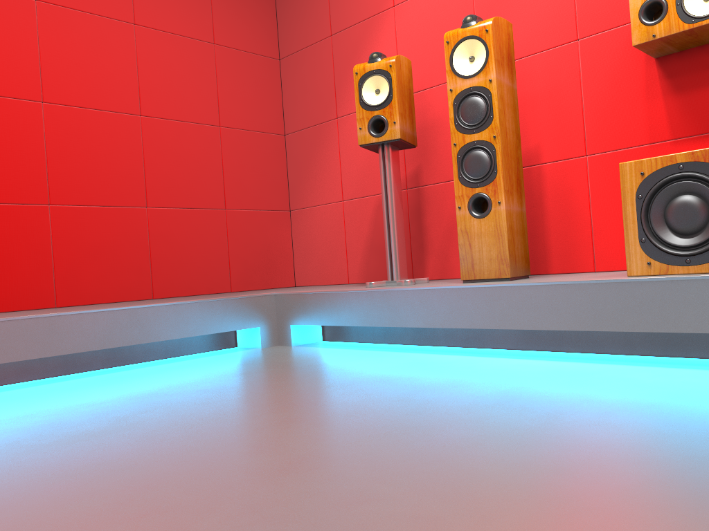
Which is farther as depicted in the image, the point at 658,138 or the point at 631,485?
the point at 658,138

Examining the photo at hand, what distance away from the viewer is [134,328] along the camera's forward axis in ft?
7.90

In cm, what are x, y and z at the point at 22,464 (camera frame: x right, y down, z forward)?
(-64, 39, 119)

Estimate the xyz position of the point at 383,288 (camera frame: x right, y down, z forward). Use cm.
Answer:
(12, 9, 241)

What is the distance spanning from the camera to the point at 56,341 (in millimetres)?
2200

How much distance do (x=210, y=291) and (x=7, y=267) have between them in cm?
107

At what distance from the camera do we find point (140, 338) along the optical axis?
2.42 metres

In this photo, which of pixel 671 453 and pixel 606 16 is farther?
pixel 606 16

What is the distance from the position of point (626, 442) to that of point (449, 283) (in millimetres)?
1439

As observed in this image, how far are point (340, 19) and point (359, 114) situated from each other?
1.17 meters

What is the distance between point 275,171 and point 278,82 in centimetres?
59

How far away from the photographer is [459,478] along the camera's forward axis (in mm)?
944

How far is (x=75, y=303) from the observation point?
303 cm

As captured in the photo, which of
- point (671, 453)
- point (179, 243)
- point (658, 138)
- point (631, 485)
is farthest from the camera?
point (179, 243)

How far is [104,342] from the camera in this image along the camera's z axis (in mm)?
2321

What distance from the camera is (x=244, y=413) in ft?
4.91

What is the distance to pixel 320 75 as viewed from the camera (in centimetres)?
377

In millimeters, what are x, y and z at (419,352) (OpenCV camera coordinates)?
(248, 333, 2355)

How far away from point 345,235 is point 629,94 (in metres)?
1.74

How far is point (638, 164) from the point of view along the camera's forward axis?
189 cm

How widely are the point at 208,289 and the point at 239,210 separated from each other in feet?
1.75

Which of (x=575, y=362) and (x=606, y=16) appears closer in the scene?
(x=575, y=362)

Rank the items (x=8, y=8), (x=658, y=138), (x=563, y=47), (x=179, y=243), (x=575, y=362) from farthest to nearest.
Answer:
(x=179, y=243), (x=8, y=8), (x=563, y=47), (x=658, y=138), (x=575, y=362)
